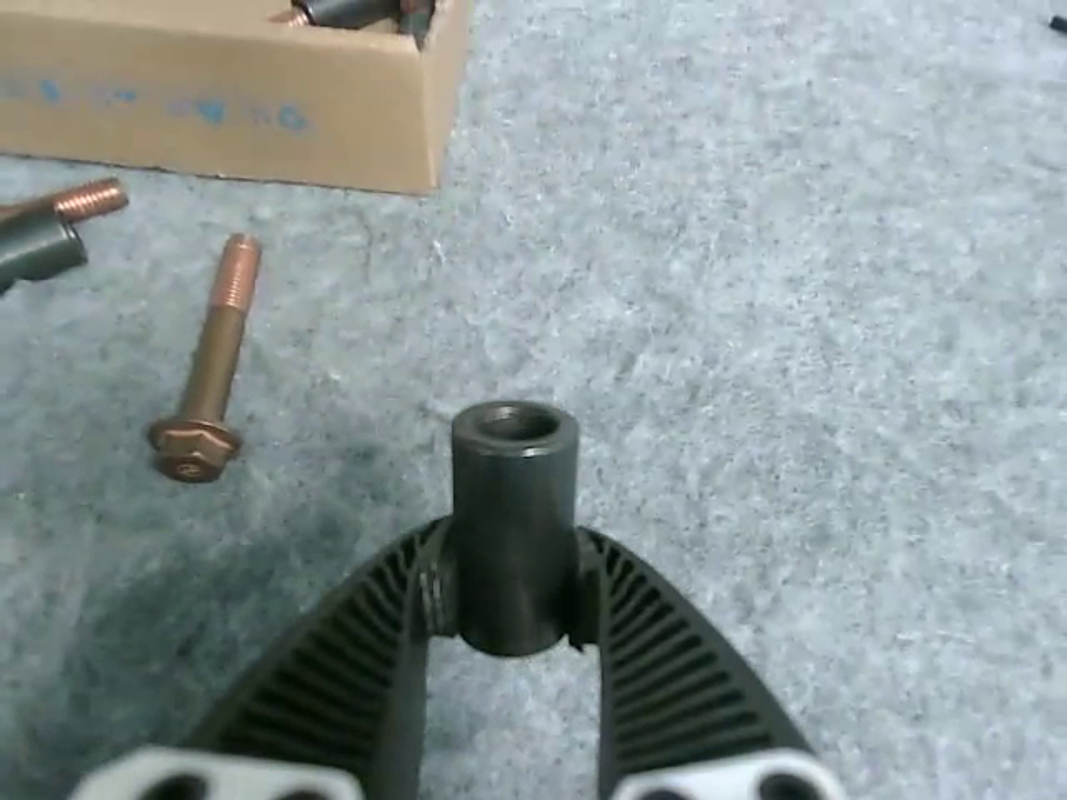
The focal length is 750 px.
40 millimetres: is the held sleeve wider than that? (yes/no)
No.
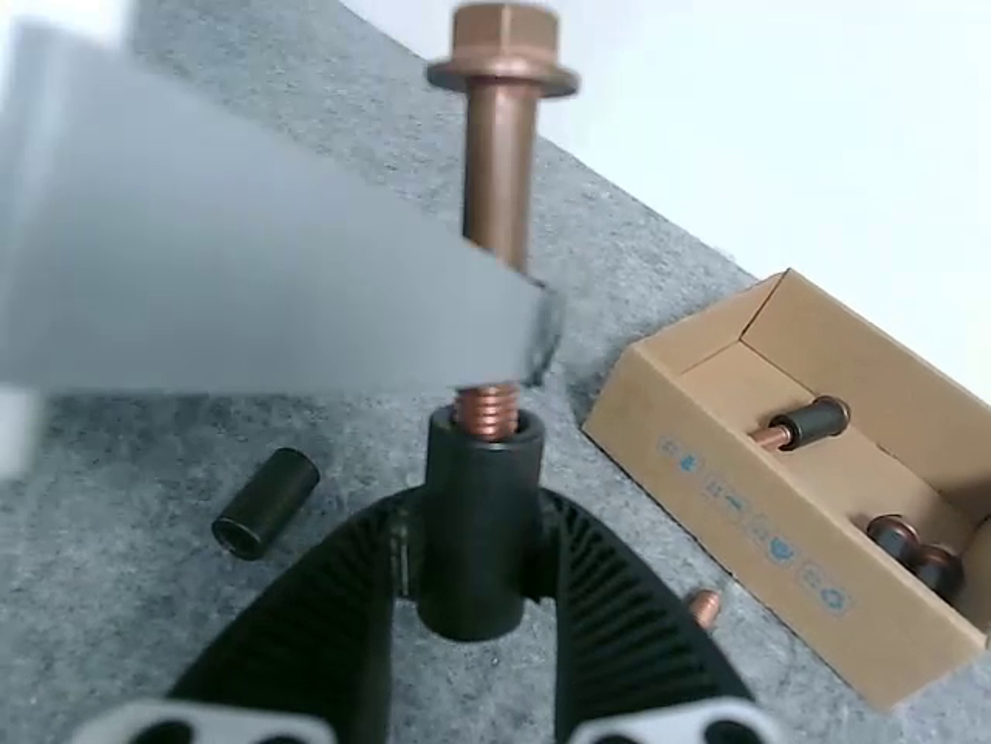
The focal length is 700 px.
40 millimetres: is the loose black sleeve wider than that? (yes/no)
No.
